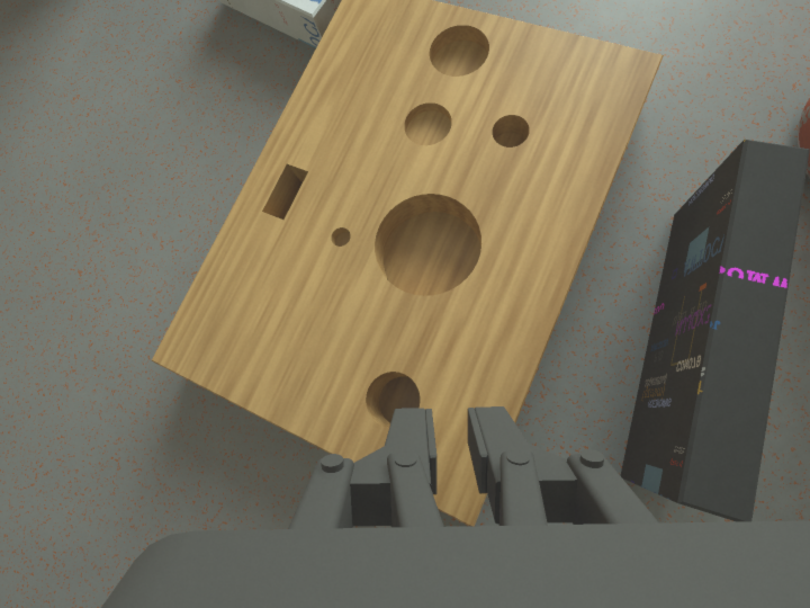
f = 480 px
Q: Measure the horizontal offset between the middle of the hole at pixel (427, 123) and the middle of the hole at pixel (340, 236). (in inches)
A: 2.1 inches
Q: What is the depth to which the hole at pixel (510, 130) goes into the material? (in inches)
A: 0.4 inches
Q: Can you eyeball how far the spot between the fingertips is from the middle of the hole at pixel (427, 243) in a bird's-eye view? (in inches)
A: 2.4 inches
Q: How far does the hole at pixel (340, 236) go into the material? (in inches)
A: 0.2 inches
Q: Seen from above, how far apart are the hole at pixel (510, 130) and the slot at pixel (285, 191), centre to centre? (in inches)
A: 3.4 inches
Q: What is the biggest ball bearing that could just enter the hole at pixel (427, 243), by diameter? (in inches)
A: 1.5 inches
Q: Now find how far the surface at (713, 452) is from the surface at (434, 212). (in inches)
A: 4.6 inches
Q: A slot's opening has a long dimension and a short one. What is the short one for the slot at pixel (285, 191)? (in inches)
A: 0.4 inches
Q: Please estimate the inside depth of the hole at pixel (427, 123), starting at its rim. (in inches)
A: 0.2 inches
